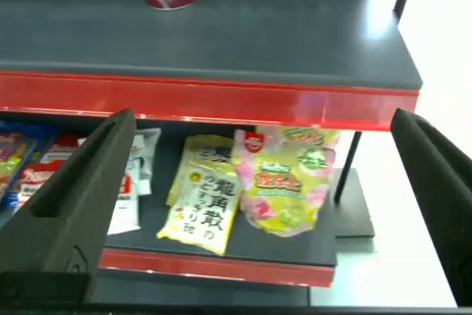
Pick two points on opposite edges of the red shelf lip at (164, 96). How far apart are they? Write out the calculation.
Actual span ≈ 4.0 cm
Edge pixels: (163, 120), (165, 79)
Span in pixels = √((165 − 163)² + (120 − 79)²) = 41 px
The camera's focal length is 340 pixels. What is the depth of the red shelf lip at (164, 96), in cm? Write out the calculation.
Distance from the camera = focal length × actual span / span in pixels = 340 × 4.0 / 41 = 33.2 cm
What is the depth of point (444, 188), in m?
0.094
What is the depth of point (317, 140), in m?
0.549
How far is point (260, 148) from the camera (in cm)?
58.2
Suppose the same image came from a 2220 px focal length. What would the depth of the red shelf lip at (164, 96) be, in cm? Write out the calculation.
Distance from the camera = focal length × actual span / span in pixels = 2220 × 4.0 / 41 = 216.6 cm
